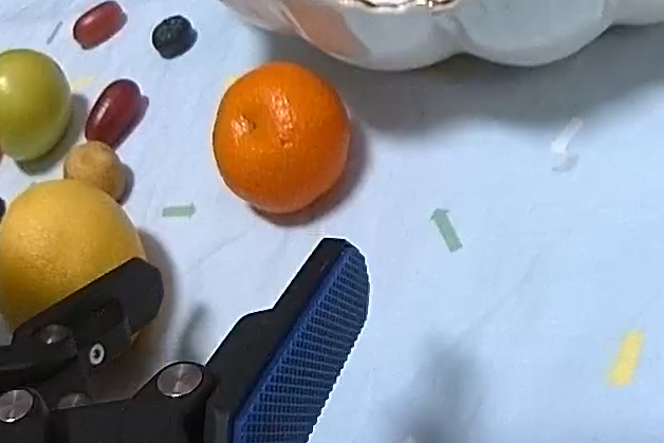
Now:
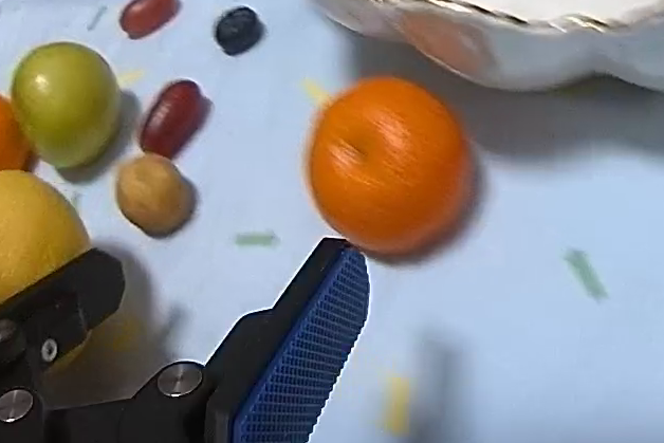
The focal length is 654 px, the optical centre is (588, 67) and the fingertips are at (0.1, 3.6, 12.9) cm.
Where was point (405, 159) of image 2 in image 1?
[289, 129]
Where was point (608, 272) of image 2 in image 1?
[466, 228]
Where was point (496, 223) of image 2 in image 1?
[374, 188]
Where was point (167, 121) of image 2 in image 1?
[109, 114]
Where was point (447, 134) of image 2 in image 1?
[327, 109]
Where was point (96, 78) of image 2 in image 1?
[52, 80]
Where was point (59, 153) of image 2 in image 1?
[18, 147]
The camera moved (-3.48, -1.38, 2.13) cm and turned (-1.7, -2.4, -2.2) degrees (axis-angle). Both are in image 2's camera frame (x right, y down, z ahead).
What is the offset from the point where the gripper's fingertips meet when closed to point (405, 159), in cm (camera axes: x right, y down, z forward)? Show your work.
Match in image 1: (289, 129)
Lens distortion: too large to triangulate
Depth ~ 15.9 cm
Right of the camera ~ -4.6 cm
Down from the camera ~ 2.3 cm
Offset = (right, down, depth) - fingertips = (-4.6, 2.3, 15.9) - (0.1, 3.6, 12.9) = (-4.7, -1.3, 3.0) cm
Between the fingers? no
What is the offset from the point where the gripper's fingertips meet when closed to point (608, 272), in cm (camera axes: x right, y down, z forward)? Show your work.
Match in image 1: (466, 228)
Lens distortion: small
Corrected for the turn = (466, 228) rotated by (1.7, 2.4, 2.2) degrees = (489, 202)
Parallax in x = 489 - 608 = -119 px
Pixels from centre = 489 - 588 = -99 px
Depth = (focal length * move right - pixels from centre * move ahead) / parallax = (654 * (-3.48) - (-99) * 2.13) / (-119) = (-2275.92 - (-210.87)) / (-119) = -2065.05 / (-119) = 17.4 cm
Right of the camera = (x - centre x) * depth / focal length = (608 - 588) * 17.4 / 654 = 0.5 cm
Down from the camera = (y - centre y) * depth / focal length = (272 - 67) * 17.4 / 654 = 5.5 cm
Offset = (right, down, depth) - fingertips = (0.5, 5.5, 17.4) - (0.1, 3.6, 12.9) = (0.4, 1.9, 4.5) cm
Between the fingers? no
